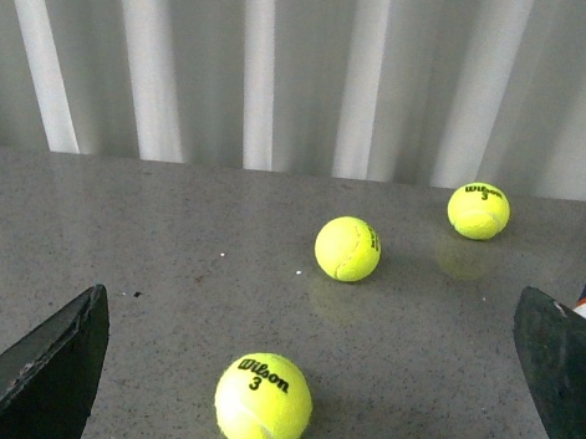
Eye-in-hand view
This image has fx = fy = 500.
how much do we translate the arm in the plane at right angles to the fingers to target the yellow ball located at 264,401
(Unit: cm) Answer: 0.7 cm to the left and 20.5 cm down
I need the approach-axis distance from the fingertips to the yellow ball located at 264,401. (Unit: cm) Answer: ~13.8 cm
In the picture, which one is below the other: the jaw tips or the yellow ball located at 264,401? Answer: the yellow ball located at 264,401
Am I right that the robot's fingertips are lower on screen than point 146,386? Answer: no
